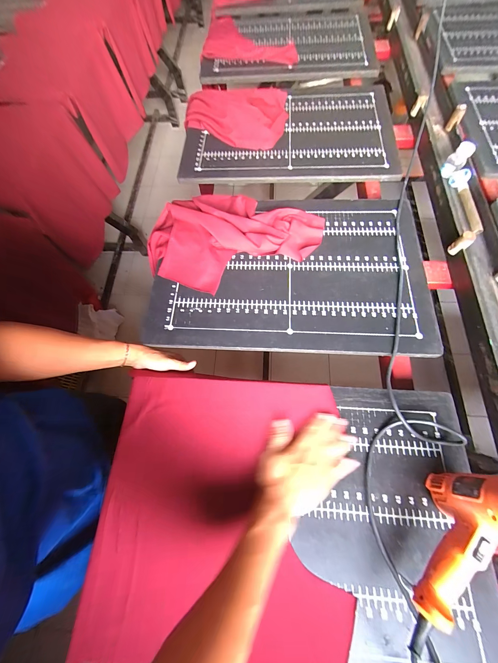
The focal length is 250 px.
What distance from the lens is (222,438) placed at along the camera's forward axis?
1.456 feet

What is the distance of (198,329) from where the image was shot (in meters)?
0.531

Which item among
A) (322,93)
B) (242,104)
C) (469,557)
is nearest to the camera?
(469,557)

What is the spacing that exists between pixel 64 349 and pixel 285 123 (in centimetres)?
84.0

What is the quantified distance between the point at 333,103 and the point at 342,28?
509 mm

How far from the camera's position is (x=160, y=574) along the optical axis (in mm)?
393

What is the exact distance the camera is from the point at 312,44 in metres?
0.930

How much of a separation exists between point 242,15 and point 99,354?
1625mm

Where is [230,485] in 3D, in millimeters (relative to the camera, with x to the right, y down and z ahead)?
(-31, 252, 411)

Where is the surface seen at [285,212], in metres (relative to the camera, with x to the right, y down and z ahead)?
(0.091, -0.294, 0.619)

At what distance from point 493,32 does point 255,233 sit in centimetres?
125.7

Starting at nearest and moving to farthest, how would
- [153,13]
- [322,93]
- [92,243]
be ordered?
[322,93]
[92,243]
[153,13]

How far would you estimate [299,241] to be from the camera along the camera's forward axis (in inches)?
23.02

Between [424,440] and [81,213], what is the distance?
1452 mm

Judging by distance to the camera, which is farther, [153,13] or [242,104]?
[153,13]

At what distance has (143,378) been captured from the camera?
504 millimetres

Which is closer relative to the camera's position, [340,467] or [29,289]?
[340,467]

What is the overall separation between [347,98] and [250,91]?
34.7 cm

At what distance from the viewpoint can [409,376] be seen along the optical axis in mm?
513

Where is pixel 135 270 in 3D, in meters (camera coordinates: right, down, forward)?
(-0.815, -0.442, 1.809)

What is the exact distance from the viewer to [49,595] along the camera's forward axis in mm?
366

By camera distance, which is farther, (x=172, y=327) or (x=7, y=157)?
(x=7, y=157)

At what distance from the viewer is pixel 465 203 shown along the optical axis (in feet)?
2.031
